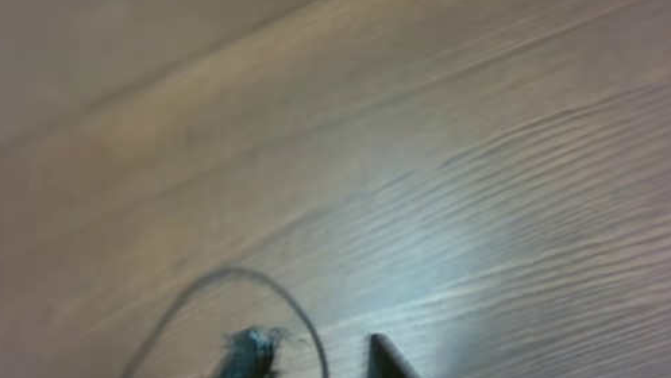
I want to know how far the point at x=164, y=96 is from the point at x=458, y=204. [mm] around 390 millimetres
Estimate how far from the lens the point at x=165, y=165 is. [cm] around 53.1 centimetres
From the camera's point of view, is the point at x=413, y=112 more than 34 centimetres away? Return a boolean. true
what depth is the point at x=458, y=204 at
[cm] around 43.9 centimetres
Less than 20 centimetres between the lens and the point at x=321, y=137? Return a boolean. false
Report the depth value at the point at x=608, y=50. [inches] around 17.7 inches
